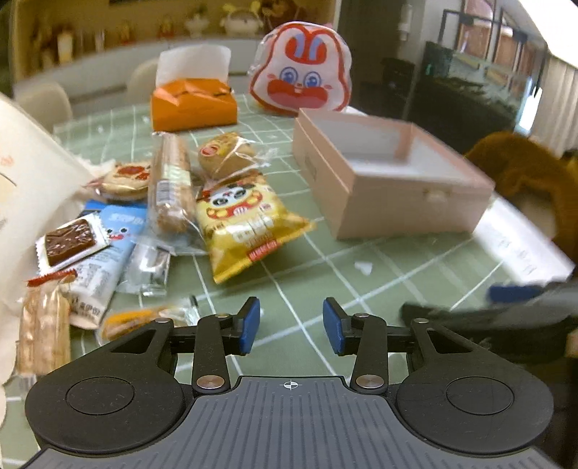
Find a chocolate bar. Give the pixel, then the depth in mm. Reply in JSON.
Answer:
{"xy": [70, 242], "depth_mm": 174}

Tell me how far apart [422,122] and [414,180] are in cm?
220.5

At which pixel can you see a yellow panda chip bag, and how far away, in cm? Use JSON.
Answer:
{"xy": [249, 226], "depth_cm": 19.9}

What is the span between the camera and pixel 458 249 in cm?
25.5

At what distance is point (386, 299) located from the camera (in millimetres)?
197

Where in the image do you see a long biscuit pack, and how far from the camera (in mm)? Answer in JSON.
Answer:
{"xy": [169, 188], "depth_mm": 196}

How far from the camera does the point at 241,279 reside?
0.654 ft

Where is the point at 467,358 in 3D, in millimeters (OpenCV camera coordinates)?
(52, 35, 61)

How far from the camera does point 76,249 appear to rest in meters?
0.173

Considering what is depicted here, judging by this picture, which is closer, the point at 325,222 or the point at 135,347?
the point at 135,347

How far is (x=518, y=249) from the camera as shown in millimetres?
275

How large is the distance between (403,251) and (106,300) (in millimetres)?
257

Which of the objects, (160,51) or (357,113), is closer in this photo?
(357,113)

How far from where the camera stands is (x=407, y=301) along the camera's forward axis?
0.198 meters

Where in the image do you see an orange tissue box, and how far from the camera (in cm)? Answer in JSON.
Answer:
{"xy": [193, 103], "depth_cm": 39.4}

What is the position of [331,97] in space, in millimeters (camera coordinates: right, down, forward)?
(85, -285, 493)

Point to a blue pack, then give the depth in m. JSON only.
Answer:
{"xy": [108, 253], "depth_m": 0.181}

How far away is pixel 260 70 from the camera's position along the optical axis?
47.0 centimetres

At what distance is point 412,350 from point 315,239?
0.549ft

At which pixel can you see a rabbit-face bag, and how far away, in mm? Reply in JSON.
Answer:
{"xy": [303, 81], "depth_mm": 469}

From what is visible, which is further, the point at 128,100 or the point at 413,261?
the point at 128,100

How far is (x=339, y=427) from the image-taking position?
0.045 m

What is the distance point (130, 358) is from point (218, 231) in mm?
142
